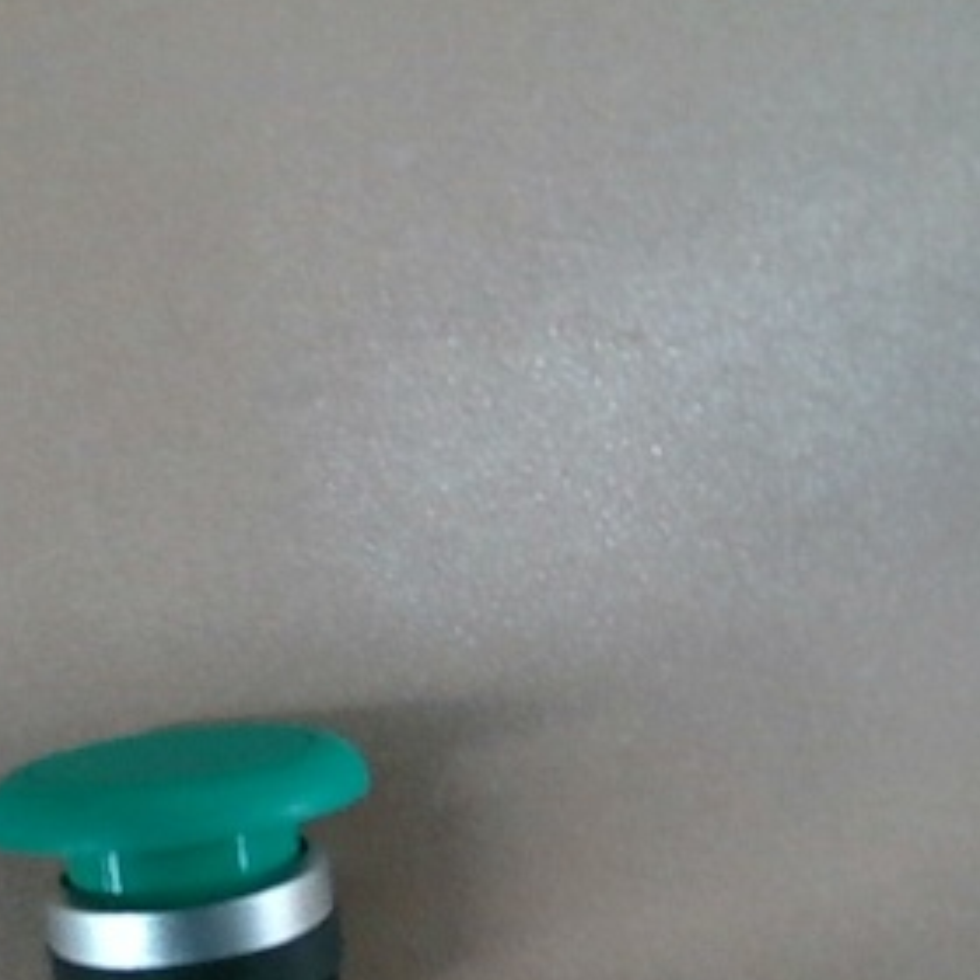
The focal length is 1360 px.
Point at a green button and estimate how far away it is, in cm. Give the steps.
Location: (187, 813)
Endpoints: (10, 850), (367, 779)
Apparent span = √((367 − 10)² + (850 − 779)²) = 364 px
True span ≈ 3.5 cm
Distance from the camera = focal length × true span ÷ apparent span = 1360 × 3.5 ÷ 364 = 13.1 cm
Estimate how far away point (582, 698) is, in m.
0.152
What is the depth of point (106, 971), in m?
0.130
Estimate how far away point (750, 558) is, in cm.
15.0
